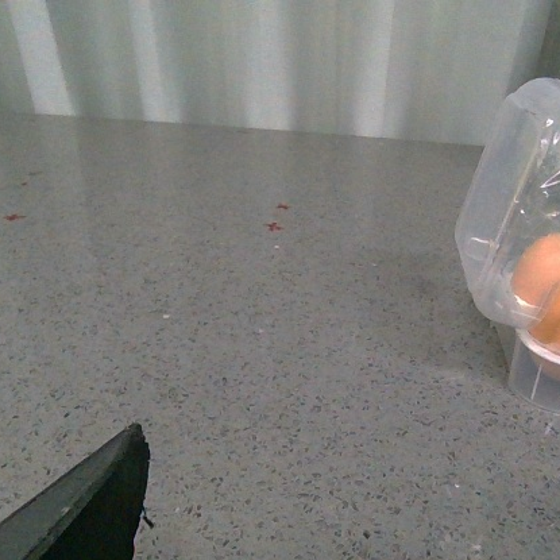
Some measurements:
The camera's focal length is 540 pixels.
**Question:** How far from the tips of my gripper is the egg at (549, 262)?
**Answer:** 6.3 inches

